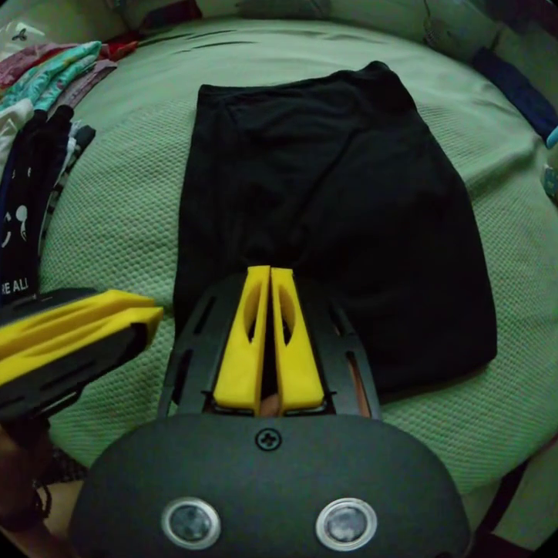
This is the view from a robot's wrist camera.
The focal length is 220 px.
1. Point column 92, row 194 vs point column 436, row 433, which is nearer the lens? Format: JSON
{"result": "point column 436, row 433"}
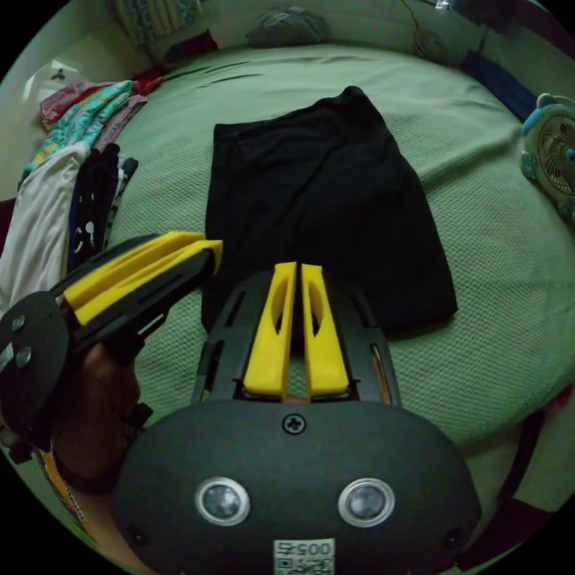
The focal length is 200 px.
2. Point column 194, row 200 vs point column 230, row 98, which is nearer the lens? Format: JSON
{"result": "point column 194, row 200"}
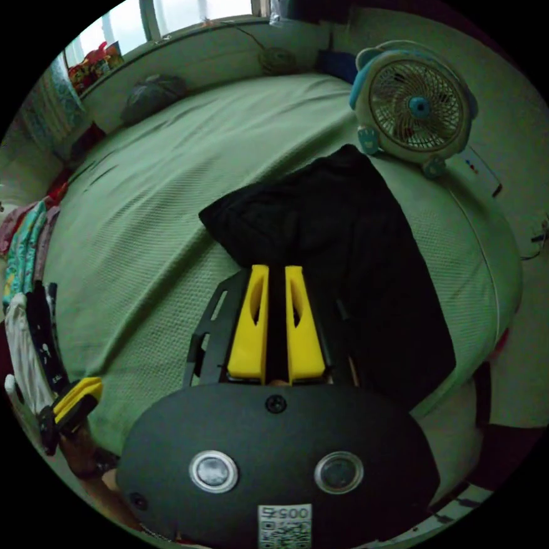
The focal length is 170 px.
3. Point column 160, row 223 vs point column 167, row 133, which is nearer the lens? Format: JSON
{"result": "point column 160, row 223"}
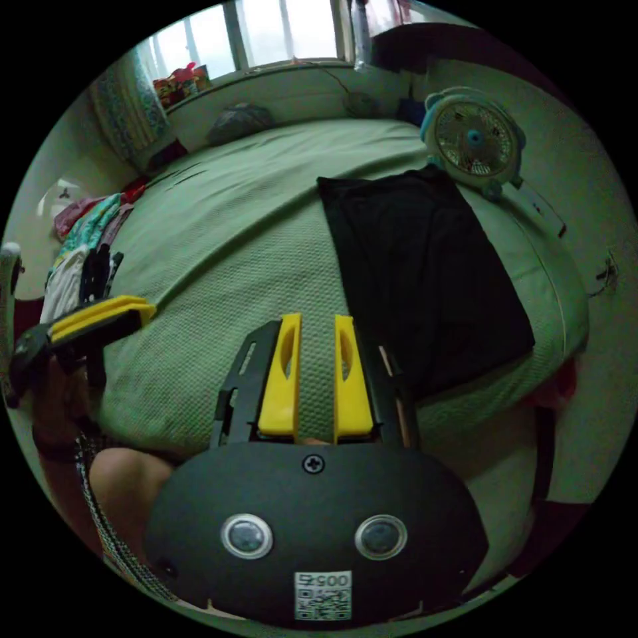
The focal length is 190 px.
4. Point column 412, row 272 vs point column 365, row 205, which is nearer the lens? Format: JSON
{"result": "point column 412, row 272"}
